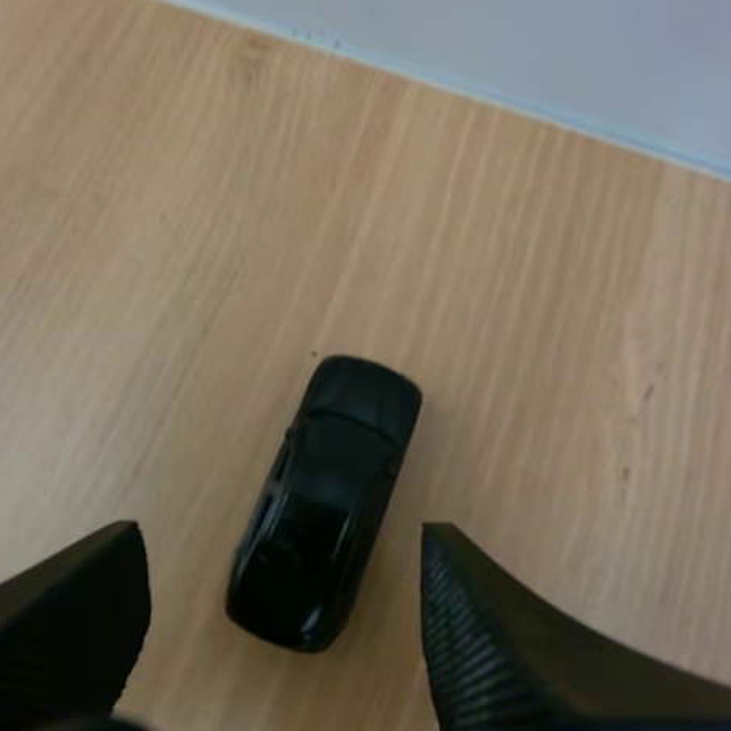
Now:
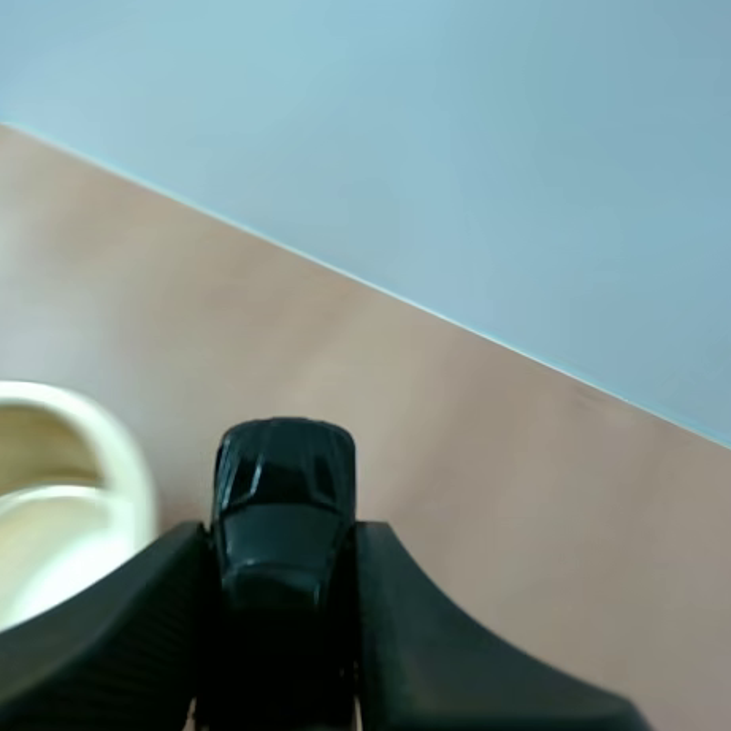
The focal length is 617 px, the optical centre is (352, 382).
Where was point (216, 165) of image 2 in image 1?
out of view
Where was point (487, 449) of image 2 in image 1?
[23, 143]
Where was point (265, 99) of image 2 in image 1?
out of view
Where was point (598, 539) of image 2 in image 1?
[202, 241]
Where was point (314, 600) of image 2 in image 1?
moved
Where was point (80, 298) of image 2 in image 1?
out of view
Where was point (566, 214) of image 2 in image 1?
out of view
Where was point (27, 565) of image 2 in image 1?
out of view
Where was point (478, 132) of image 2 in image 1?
out of view
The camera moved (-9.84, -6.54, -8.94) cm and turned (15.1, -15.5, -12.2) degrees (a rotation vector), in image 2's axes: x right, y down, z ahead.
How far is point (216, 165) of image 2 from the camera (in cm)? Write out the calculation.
In image 1: out of view, so can't triangulate
Depth by eye ~ 39.4 cm
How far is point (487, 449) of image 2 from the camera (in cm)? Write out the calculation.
In image 1: (23, 143)
Lens distortion: small
With the camera's turn undone = (23, 143) rotated by (-15.1, 15.5, 12.2) degrees = (260, 291)
Parallax in x = 260 - 487 = -227 px
Pixels from centre = 260 - 352 = -92 px
Depth = (focal length * move right - pixels from centre * move ahead) / parallax = (617 * (-9.84) - (-92) * (-8.94)) / (-227) = (-6071.28 - 822.48) / (-227) = -6893.76 / (-227) = 30.4 cm
